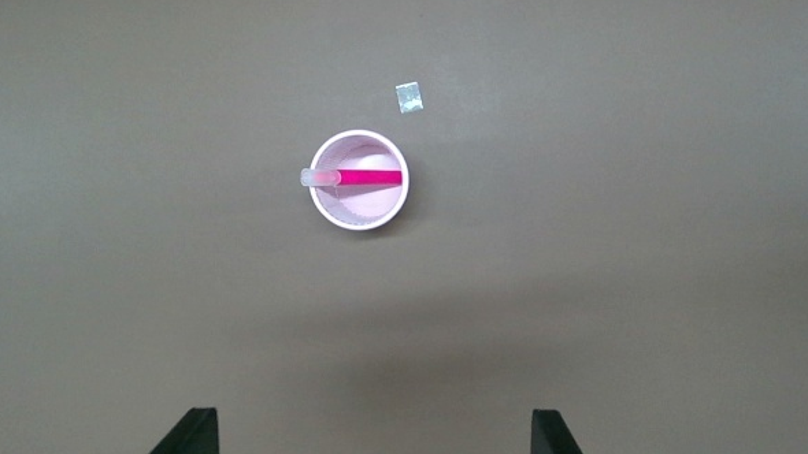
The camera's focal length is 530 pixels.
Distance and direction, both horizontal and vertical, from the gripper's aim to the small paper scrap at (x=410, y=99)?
0.009 m right, then 0.155 m up
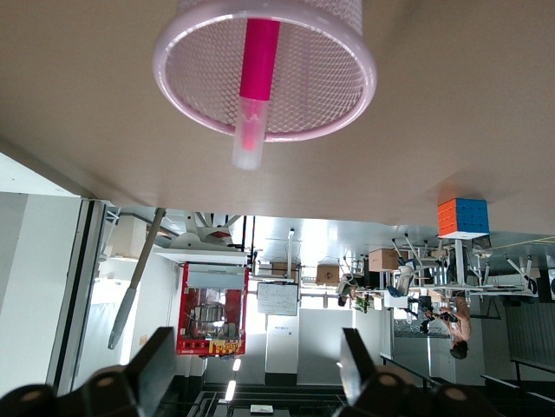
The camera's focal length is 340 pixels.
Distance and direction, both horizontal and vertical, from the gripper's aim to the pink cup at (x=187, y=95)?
0.031 m left, then 0.115 m up
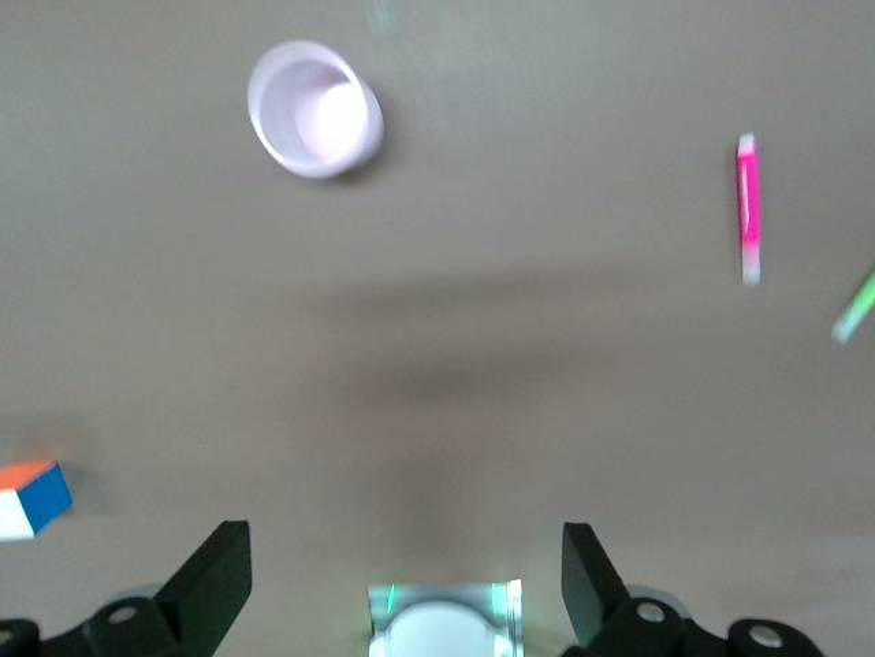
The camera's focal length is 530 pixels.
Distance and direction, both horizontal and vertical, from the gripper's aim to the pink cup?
0.107 m left, then 0.239 m up
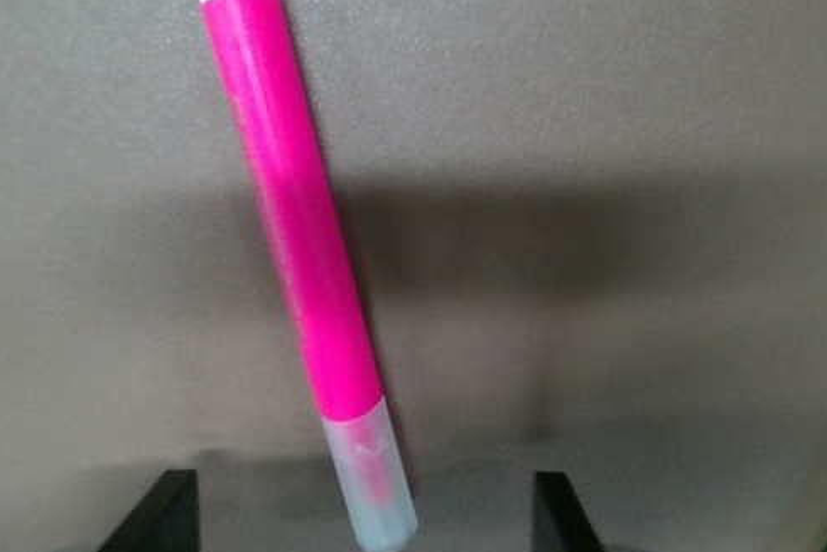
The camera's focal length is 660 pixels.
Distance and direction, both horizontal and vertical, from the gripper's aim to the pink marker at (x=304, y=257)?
0.011 m left, then 0.062 m up
